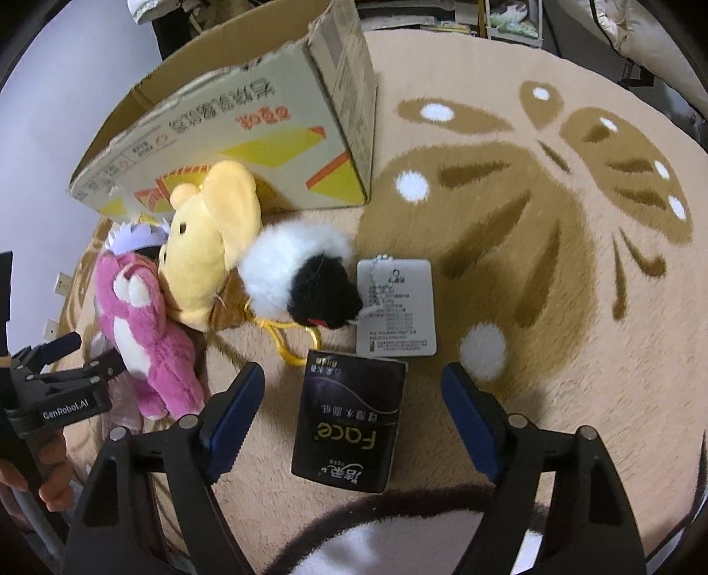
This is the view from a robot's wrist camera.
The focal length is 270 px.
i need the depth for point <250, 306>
Approx. 0.139 m

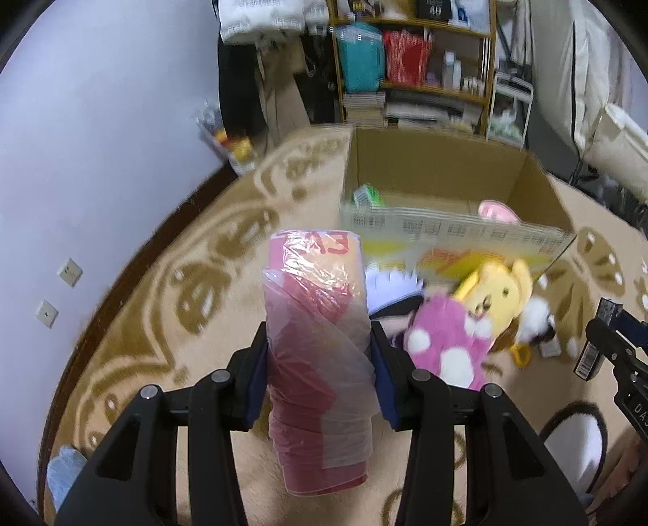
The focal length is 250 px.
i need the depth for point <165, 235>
Approx. 1.017 m

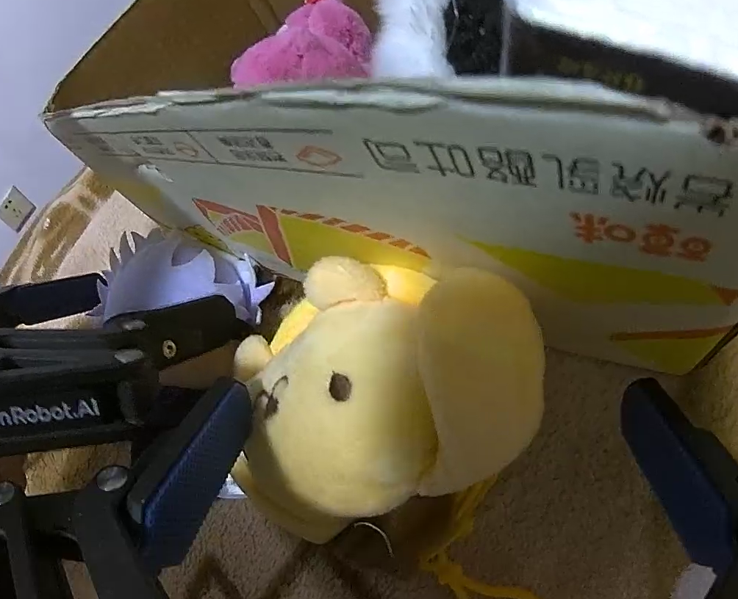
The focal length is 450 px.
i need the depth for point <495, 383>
Approx. 0.087 m

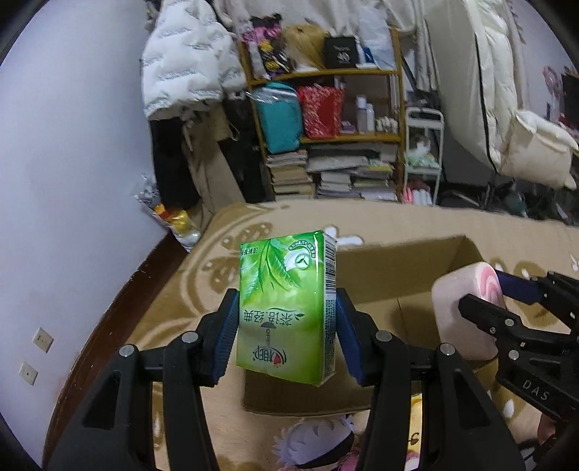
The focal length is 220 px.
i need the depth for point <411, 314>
Approx. 0.253 m

